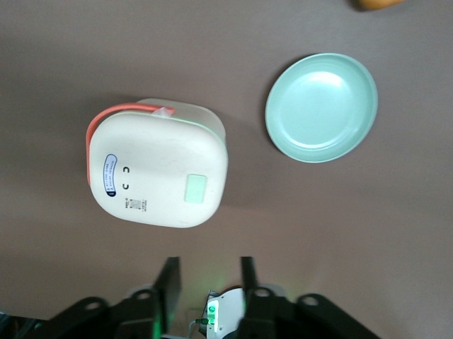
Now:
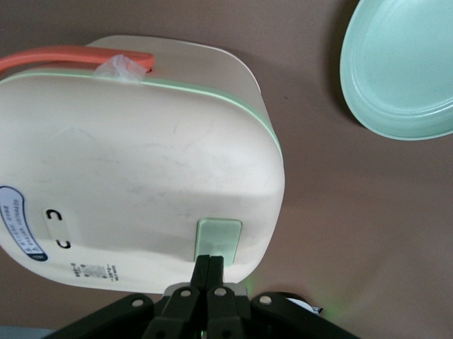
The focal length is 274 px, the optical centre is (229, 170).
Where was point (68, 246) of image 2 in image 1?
[127, 187]
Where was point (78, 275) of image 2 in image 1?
[127, 206]
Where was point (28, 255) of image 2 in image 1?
[107, 192]
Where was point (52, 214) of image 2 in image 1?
[125, 169]
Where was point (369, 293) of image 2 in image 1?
[311, 288]
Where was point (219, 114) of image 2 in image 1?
[199, 130]
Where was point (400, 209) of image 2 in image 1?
[320, 213]
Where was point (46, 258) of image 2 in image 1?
[114, 195]
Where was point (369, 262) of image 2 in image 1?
[306, 257]
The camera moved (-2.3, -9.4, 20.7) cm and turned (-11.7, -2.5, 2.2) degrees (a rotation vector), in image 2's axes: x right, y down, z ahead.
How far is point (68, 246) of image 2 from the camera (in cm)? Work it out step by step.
In image 1: (127, 187)
Lens distortion: small
Without the rotation = (127, 187) rotated by (11.7, 2.5, -2.2) degrees = (139, 135)
Disparity in y = 135 - 246 = -111 px
Pixels from centre = 135 - 170 = -35 px
Depth = (focal length · move down - pixels from centre · move ahead) / disparity = (274 · (-9.4) - (-35) · 20.7) / (-111) = (-2575.6 - (-724.5)) / (-111) = -1851.1 / (-111) = 16.7 cm
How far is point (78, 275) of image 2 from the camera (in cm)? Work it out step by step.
In image 1: (127, 206)
Lens distortion: small
Without the rotation = (127, 206) rotated by (11.7, 2.5, -2.2) degrees = (141, 153)
Disparity in y = 153 - 275 = -122 px
Pixels from centre = 153 - 170 = -17 px
Depth = (focal length · move down - pixels from centre · move ahead) / disparity = (274 · (-9.4) - (-17) · 20.7) / (-122) = (-2575.6 - (-351.9)) / (-122) = -2223.7 / (-122) = 18.2 cm
